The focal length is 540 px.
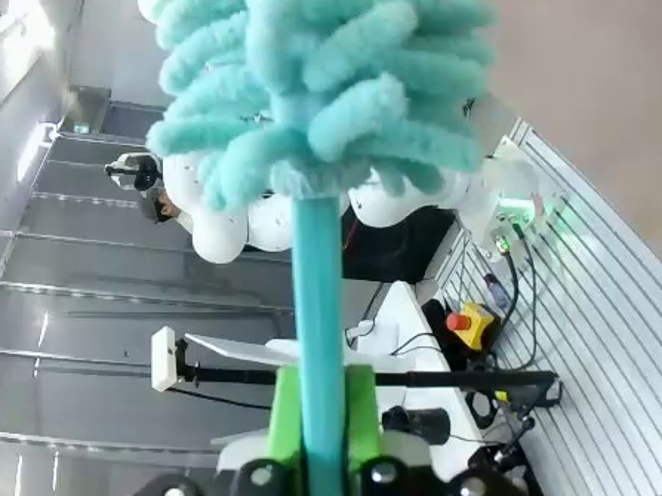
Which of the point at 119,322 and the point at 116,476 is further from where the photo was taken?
the point at 119,322

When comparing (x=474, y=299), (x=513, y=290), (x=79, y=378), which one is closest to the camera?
(x=513, y=290)

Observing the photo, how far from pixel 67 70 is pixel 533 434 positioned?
20.082 feet

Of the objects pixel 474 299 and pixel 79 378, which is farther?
pixel 79 378

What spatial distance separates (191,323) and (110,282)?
0.707 meters

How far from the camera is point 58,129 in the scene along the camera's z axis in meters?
5.009

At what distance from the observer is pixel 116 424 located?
2986 millimetres

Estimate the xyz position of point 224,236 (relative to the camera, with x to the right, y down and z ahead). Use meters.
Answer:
(-0.203, -0.023, 1.009)

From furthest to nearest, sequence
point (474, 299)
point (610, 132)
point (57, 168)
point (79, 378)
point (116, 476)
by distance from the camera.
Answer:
point (57, 168) → point (79, 378) → point (116, 476) → point (474, 299) → point (610, 132)

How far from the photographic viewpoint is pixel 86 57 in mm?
5525

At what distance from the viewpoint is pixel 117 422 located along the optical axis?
117.61 inches

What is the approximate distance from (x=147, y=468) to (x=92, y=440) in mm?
369

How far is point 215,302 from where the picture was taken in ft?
13.670

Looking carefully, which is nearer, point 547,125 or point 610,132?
point 610,132

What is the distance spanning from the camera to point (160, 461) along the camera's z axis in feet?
9.629

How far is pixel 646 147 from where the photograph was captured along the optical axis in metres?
0.633

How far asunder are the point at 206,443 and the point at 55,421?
0.965 meters

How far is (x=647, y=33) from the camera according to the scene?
0.626m

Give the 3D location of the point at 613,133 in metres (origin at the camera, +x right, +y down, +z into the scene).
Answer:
(0.406, -0.167, 0.689)

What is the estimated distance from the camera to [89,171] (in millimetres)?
4680

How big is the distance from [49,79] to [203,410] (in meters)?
3.598

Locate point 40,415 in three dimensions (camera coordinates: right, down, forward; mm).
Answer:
(-1719, 978, 2751)

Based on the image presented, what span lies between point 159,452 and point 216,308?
4.603 ft
